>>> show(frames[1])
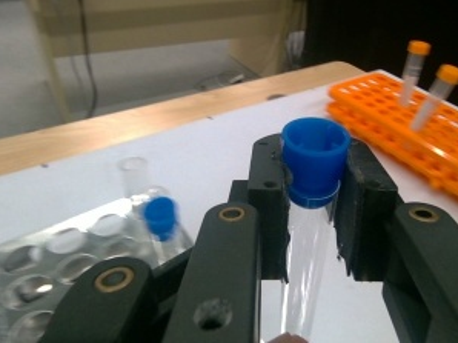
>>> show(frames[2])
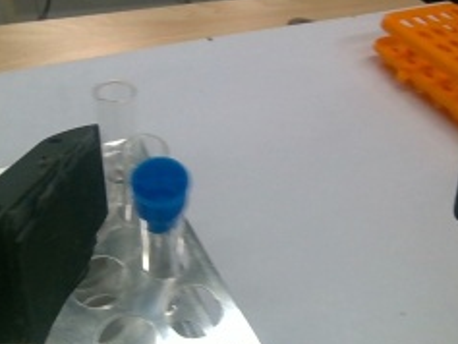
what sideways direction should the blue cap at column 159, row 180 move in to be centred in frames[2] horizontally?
right
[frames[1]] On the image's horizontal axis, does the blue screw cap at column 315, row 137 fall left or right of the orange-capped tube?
left
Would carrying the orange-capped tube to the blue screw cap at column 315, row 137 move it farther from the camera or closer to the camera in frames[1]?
closer
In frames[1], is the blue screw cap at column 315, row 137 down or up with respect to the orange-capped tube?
down
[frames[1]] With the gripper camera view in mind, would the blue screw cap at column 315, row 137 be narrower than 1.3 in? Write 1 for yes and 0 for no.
1
